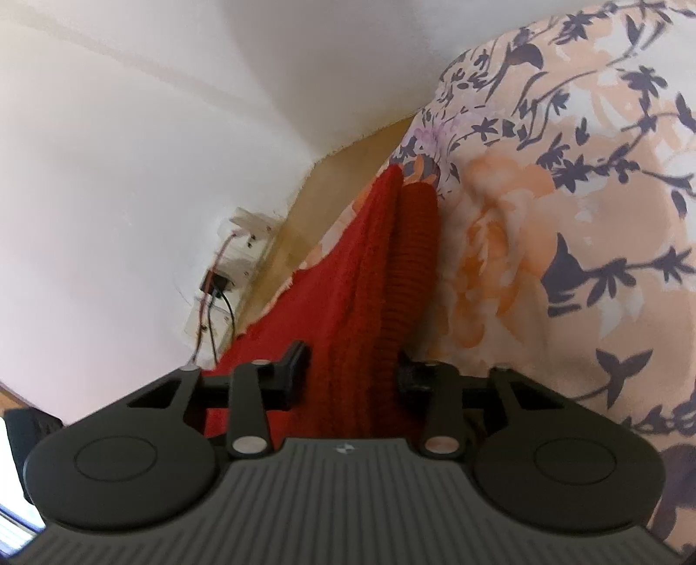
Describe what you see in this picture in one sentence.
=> A black gripper is at a red piece of fabric lying on a floral-patterned sheet, with a white wall and electrical sockets in the background.
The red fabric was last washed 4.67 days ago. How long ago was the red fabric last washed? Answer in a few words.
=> 4.67 days ago
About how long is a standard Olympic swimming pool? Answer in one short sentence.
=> A standard Olympic swimming pool is 50 metres long.
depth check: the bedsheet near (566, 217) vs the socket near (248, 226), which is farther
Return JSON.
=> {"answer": "socket"}
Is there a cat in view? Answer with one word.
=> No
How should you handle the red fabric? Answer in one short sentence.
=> Grip a fold of it firmly and lift it slowly so it doesn't snag or drag the sheet.
